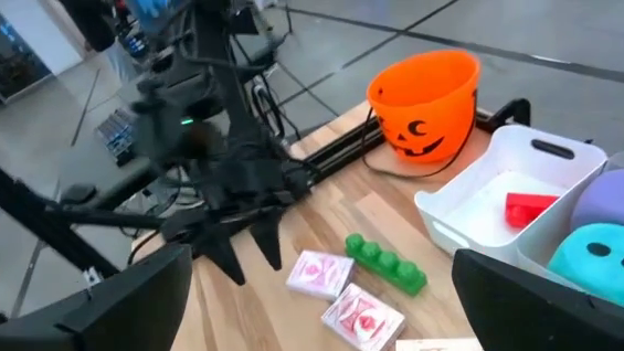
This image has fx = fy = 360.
If the image were spun half a turn in its own plane, would the purple die at [611, 202] lie to the right or left of the pink card at [320, 272]?
A. right
B. left

B.

If depth is the z coordinate along the optical axis, pointing away from the lens, is the depth of the purple die at [611, 202] higher than that of the pink card at [320, 272]?
A. no
B. yes

A.

Is there more horizontal room between the purple die at [611, 202] and the left edge of the photo than between it and the right edge?
A. yes
B. no

A.

If someone wants to set a spoon beside the teal die at [598, 257] on the same side as the gripper, which side, left or right, in the camera's view should they use?
A. left
B. right

A.

Which direction should the pink card at [320, 272] be pushed, away from the camera or toward the camera, so it ends up the same distance from the lens as the teal die at [598, 257]?
A. away from the camera
B. toward the camera

B.

Where would you grab the teal die at [598, 257], its right or left side, to pull it out toward the nearest side edge of the image?
A. right
B. left

A.

